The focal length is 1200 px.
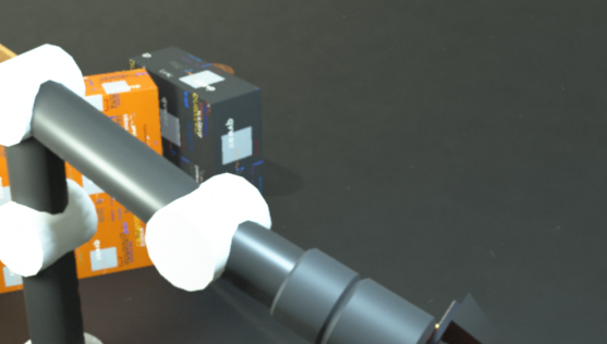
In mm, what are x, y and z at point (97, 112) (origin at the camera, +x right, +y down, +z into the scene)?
(-157, -45, 913)

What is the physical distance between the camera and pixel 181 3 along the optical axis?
2.039 m

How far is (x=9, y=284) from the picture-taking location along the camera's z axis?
122.0cm

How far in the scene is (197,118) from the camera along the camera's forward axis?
47.12 inches

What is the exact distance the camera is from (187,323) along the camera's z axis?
1170 mm

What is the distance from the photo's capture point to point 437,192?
4.644 feet

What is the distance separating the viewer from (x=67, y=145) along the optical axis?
90.1 centimetres

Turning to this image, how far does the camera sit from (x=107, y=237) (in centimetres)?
123.7

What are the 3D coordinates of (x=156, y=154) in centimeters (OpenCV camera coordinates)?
(-10.9, -1.3, 88.6)

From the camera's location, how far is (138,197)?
33.93 inches

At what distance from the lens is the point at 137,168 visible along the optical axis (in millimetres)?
868
